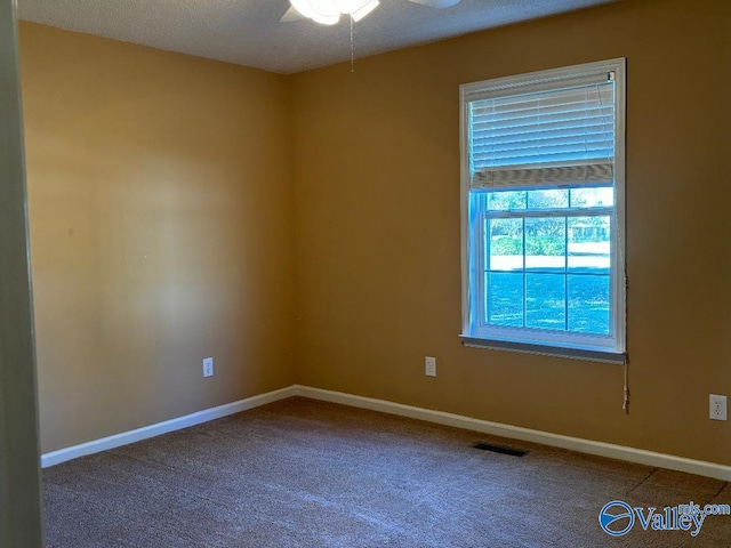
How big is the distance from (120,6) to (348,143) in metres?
1.78

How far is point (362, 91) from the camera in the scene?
14.9ft

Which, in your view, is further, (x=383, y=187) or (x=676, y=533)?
(x=383, y=187)

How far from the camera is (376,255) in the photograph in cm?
457

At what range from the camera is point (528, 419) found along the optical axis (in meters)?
3.93

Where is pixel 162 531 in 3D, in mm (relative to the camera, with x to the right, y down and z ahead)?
(-868, 1103, 2836)

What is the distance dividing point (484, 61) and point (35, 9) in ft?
8.03

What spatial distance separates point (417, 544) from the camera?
268 centimetres

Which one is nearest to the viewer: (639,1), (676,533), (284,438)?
(676,533)

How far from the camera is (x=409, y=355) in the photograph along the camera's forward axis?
4.45 meters

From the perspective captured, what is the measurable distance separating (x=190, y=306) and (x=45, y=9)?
1.92 metres

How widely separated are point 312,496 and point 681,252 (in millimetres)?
2187

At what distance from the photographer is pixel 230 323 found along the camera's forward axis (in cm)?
463

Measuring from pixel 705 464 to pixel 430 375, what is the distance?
66.0 inches

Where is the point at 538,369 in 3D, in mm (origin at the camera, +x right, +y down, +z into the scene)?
(1010, 556, 3863)

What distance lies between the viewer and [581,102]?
11.8 ft

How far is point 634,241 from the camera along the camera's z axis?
3465 mm

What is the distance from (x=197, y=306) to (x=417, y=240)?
1.53m

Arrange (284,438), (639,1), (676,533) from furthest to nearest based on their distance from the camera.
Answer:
1. (284,438)
2. (639,1)
3. (676,533)

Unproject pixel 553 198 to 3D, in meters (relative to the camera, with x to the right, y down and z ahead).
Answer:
(1.07, -0.43, 3.78)

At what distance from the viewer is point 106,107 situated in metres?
3.88

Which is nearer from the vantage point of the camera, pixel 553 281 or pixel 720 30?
pixel 720 30

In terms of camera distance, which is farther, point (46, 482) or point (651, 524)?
point (46, 482)
